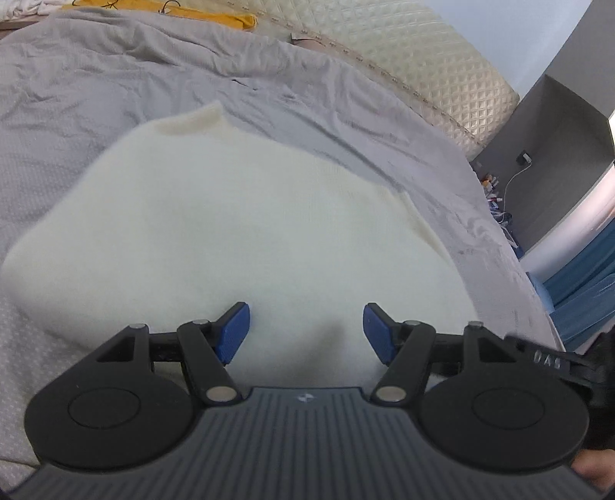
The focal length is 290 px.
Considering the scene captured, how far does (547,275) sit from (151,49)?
234.6 centimetres

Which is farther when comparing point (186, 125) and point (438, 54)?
point (438, 54)

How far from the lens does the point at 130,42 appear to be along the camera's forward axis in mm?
416

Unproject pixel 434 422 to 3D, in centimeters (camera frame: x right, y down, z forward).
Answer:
(2.7, 3.8, 4.7)

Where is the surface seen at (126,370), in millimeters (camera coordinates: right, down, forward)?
(-49, 34, 60)

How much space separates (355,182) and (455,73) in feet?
3.171

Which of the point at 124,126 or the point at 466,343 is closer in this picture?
the point at 466,343

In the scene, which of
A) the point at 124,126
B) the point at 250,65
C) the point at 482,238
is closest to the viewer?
the point at 124,126

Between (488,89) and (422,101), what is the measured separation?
36.8 centimetres

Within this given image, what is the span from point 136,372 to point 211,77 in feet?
2.017

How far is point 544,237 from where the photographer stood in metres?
1.148

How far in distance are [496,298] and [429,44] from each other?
37.49 inches

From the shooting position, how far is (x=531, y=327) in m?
0.525

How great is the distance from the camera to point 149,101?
361 millimetres

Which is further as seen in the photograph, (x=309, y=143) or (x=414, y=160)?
(x=414, y=160)

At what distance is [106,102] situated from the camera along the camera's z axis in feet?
1.033

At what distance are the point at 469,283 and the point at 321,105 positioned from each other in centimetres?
53.9

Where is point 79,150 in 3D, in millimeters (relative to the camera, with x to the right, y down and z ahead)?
(-265, -106, 242)

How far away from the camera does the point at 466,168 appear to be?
0.893 m

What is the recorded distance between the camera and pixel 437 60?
891 mm

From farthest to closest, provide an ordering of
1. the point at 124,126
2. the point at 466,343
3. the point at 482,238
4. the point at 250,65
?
1. the point at 482,238
2. the point at 250,65
3. the point at 124,126
4. the point at 466,343

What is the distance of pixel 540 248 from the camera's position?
121.4cm

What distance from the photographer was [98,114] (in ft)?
0.959
